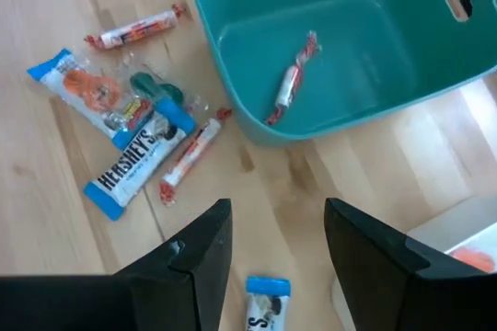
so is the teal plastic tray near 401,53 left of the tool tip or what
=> Nope.
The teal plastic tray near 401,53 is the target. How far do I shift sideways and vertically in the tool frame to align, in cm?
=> Right by 12.3cm and up by 5.3cm.
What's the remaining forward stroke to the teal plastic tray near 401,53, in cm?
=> Around 20.3cm.
